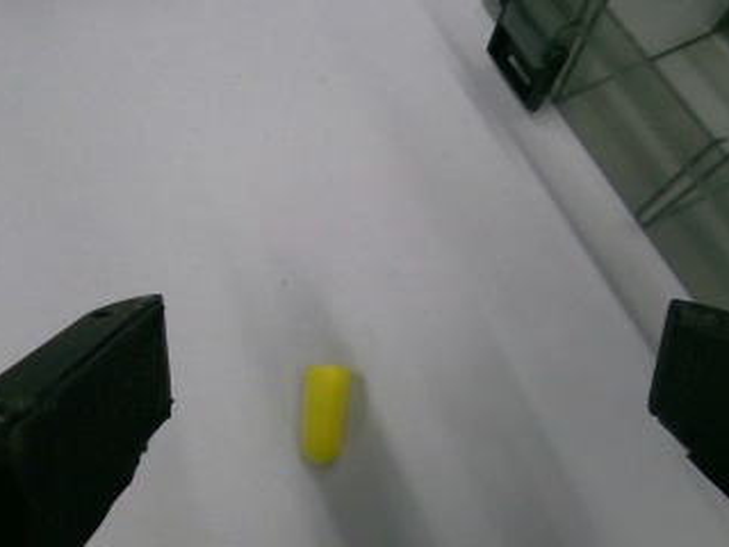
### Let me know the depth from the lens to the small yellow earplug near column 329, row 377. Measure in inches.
Close to 5.0 inches.

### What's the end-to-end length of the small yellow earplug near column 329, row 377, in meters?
Around 0.024 meters long.

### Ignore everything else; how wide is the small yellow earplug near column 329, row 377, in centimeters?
My estimate is 1.1 centimeters.

